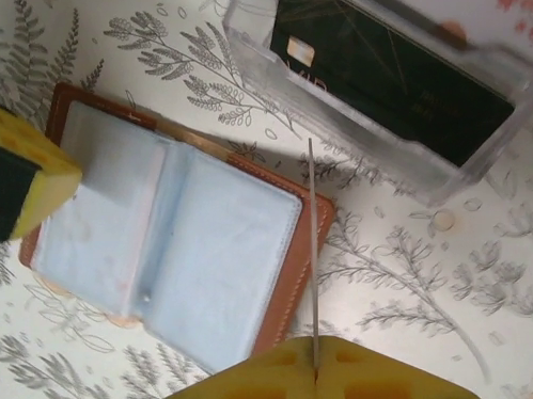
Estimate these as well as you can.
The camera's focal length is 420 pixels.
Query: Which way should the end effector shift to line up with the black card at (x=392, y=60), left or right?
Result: right
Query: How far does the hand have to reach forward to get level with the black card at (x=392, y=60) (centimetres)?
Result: 8
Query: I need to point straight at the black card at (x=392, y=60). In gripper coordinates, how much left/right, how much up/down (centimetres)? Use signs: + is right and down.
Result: 3, -5
